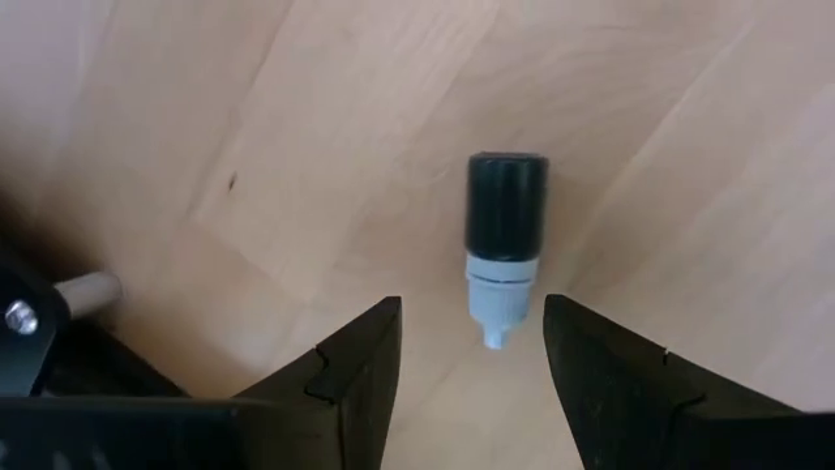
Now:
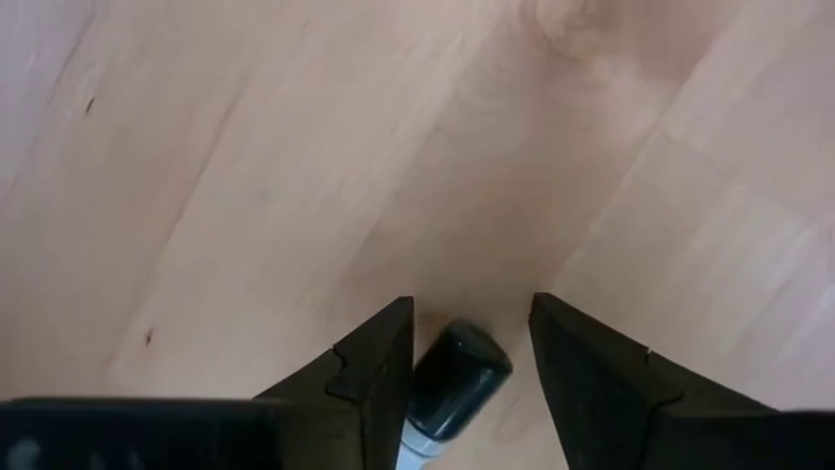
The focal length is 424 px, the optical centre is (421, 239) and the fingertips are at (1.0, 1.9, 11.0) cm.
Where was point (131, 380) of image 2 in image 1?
[214, 224]
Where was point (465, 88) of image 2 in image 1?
out of view
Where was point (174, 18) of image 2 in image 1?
out of view
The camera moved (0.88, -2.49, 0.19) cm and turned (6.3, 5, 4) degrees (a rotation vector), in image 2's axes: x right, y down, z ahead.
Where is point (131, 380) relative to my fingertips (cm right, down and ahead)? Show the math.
Same point in image 1: (214, 224)
Lens distortion: small
Corrected for the turn = (214, 224) rotated by (-6.3, -5, -4) degrees = (166, 288)
Parallax in y = 288 - 380 = -92 px
Pixels from centre = 288 - 239 = 49 px
Depth = (focal length × move down - pixels from centre × move ahead) / parallax = (424 × (-2.49) - 49 × 0.19) / (-92) = (-1055.76 - 9.31) / (-92) = -1065.07 / (-92) = 11.6 cm
Right of the camera = (x - centre x) × depth / focal length = (131 - 421) × 11.6 / 424 = -7.9 cm
Down from the camera = (y - centre y) × depth / focal length = (380 - 239) × 11.6 / 424 = 3.9 cm
Offset = (right, down, depth) - fingertips = (-7.9, 3.9, 11.6) - (1.0, 1.9, 11.0) = (-8.9, 2.0, 0.6) cm
Would closing now pinch that exact spot? no
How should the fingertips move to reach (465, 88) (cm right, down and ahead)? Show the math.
Same point in image 1: out of view, so can't triangulate
Depth by eye ≈ 9.6 cm
Right of the camera = (x - centre x) × depth / focal length = (465 - 421) × 9.6 / 424 = 1.0 cm
Down from the camera = (y - centre y) × depth / focal length = (88 - 239) × 9.6 / 424 = -3.4 cm
Offset = (right, down, depth) - fingertips = (1.0, -3.4, 9.6) - (1.0, 1.9, 11.0) = (0.0, -5.3, -1.4) cm
Would closing now pinch that exact spot? no
